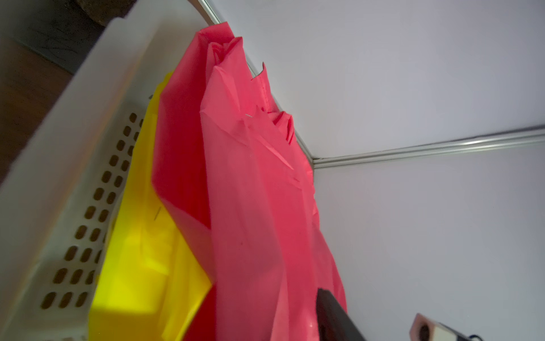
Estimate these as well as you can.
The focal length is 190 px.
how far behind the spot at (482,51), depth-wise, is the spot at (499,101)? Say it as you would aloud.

nine centimetres

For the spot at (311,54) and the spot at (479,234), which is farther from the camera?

the spot at (479,234)

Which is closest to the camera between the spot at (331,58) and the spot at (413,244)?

the spot at (331,58)

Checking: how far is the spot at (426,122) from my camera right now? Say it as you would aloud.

fifty-three centimetres

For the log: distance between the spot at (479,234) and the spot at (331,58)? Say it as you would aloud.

sixty-one centimetres

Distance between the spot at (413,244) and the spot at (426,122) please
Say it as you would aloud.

thirty-five centimetres

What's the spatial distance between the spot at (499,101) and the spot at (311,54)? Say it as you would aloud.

forty-four centimetres

